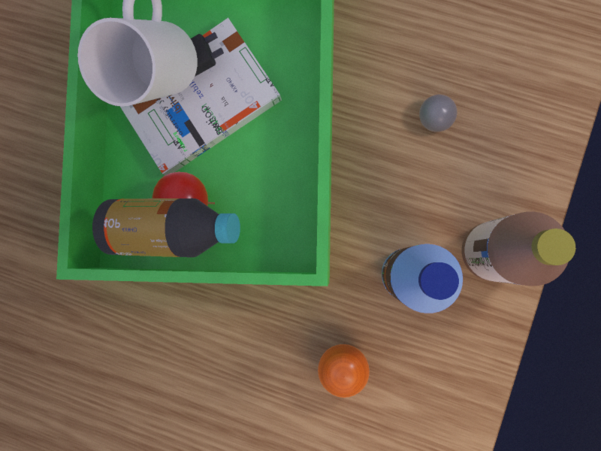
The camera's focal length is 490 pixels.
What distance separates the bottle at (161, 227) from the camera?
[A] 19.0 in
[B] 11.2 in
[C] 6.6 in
A

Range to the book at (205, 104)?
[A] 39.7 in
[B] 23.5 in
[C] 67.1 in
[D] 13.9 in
B

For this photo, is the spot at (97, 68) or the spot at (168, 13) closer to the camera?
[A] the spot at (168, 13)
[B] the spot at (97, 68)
B

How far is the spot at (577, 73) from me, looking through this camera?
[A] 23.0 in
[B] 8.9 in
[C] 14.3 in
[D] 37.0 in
A

